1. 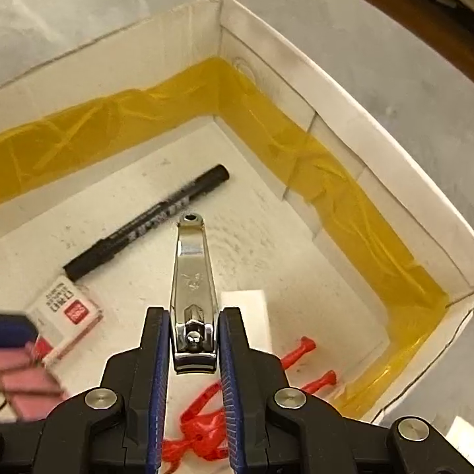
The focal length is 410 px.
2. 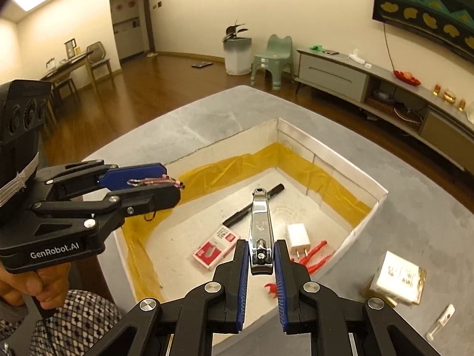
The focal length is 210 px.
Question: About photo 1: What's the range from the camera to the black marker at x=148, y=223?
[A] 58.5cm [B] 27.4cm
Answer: [B]

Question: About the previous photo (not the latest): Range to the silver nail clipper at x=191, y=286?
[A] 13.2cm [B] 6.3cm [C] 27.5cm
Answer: [A]

